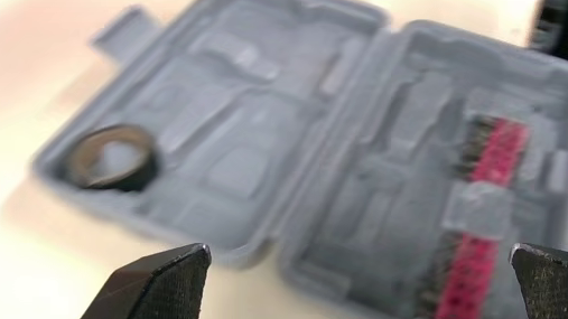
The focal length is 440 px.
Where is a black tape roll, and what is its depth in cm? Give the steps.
Position in the image: (131, 179)
Endpoints: (67, 158), (156, 158)
Apparent span = 156 - 67 = 89 px
Real span ≈ 4.4 cm
Depth = focal length × real span / apparent span = 440 × 4.4 / 89 = 21.8 cm
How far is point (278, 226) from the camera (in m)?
0.195
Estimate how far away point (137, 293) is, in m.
0.070
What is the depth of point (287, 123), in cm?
24.2
